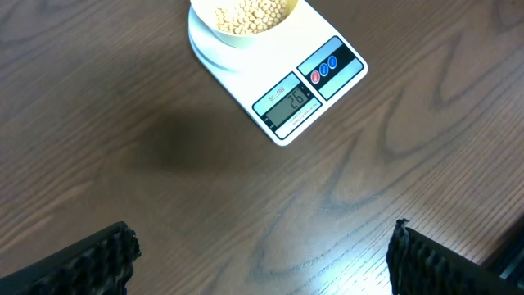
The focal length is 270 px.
- Is the scale @ (278, 82) to your left, gripper-wise? Return a boolean.
- False
- How far does the LCD @ (290, 102) sit from the gripper fingertips?
- Approximately 0.24 m
- depth from camera for the scale @ (278, 82)
- Approximately 0.32 m
- To center the bowl @ (244, 19) on the gripper's axis, what sideways and vertical motion is required?
- 0.02 m left; 0.07 m up
- What's the approach-axis offset to the bowl @ (244, 19) from the fingertips?
- Approximately 0.27 m
